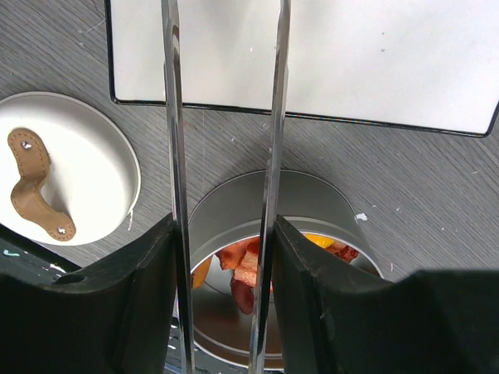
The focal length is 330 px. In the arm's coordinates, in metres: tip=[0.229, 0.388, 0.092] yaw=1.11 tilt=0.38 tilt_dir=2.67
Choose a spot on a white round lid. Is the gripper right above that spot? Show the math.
White round lid: pixel (93, 183)
Spot straight below the gripper: (225, 152)
Error right in the picture ~ -0.084 m
Error up in the picture ~ -0.011 m
Picture right, in the arm's axes = (cos(yaw), sin(yaw)) = (cos(1.11), sin(1.11)) = (0.445, 0.896)
Picture up, in the arm's axes = (-sin(yaw), cos(yaw)) = (-0.896, 0.445)
Move = error right * picture right + error up * picture up = -0.084 * (0.445, 0.896) + (-0.011) * (-0.896, 0.445) = (-0.028, -0.080) m
New position = tip + move = (0.229, 0.388) + (-0.028, -0.080) = (0.201, 0.308) m
Length of the move = sqrt((-0.028)**2 + (-0.080)**2) = 0.085 m
Lined up (within 0.02 m)? 0.085 >= 0.02, so no
